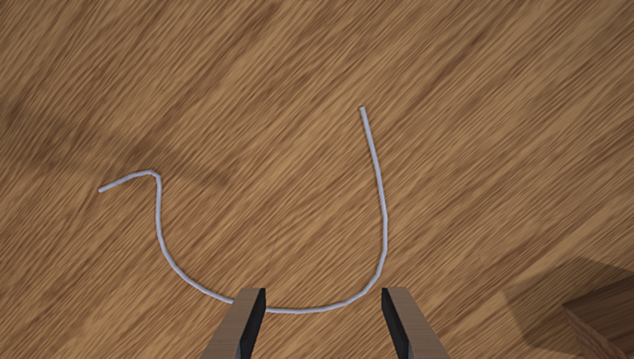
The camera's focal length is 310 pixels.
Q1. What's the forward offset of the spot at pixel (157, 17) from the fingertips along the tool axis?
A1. about 12.1 cm

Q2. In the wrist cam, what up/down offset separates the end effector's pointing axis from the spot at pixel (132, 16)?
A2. up: 16.0 cm

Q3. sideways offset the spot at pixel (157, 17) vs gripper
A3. left: 12.5 cm

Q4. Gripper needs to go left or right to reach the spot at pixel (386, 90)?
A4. right

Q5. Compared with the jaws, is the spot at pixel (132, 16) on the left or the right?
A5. left

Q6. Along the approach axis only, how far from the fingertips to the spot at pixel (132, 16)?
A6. about 12.1 cm

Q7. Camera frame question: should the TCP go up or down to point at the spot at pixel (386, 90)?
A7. up

